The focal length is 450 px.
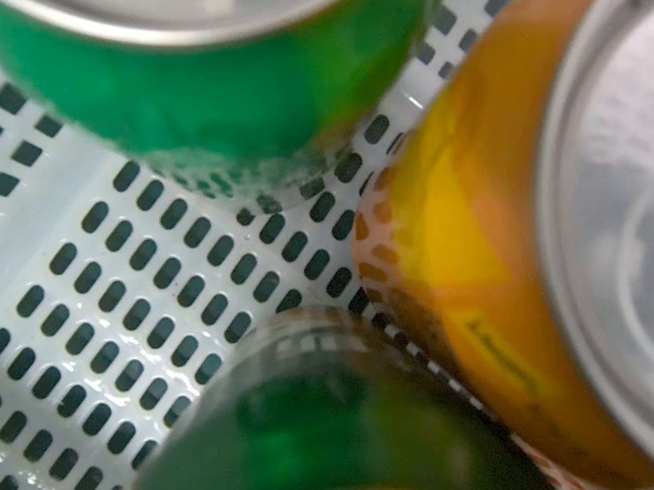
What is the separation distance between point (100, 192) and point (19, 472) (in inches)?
3.39

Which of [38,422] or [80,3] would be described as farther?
[38,422]

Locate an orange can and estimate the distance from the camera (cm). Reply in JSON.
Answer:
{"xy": [471, 246], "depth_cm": 5.3}

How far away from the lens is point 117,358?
0.15 m

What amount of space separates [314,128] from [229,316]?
10.5 cm

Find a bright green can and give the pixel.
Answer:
(199, 86)

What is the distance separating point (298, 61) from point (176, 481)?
51 mm

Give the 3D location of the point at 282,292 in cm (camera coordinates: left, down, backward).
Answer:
(1.5, 1.5, -15.2)

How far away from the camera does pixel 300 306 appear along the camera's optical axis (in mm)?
145

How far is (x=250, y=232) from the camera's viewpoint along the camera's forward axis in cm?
15.3

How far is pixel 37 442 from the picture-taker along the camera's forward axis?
0.14 metres

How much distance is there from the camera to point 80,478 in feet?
0.47

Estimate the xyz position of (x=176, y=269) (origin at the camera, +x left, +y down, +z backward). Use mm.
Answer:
(51, 8, -152)

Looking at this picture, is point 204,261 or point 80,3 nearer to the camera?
point 80,3

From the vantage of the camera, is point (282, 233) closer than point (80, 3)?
No

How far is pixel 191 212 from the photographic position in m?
0.15

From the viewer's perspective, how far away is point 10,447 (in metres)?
0.14

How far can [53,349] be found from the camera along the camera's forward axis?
144 millimetres
